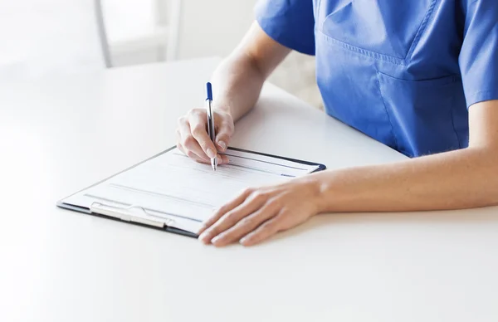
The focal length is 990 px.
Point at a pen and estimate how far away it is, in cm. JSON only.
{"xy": [211, 120], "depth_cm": 156.9}
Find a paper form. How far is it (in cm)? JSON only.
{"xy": [188, 186], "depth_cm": 144.1}
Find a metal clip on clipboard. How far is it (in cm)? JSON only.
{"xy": [131, 215], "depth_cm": 134.6}
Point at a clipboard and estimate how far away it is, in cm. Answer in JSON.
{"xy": [153, 216], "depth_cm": 134.7}
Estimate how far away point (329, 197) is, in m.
1.378
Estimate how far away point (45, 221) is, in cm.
136.9
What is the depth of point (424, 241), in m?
1.313
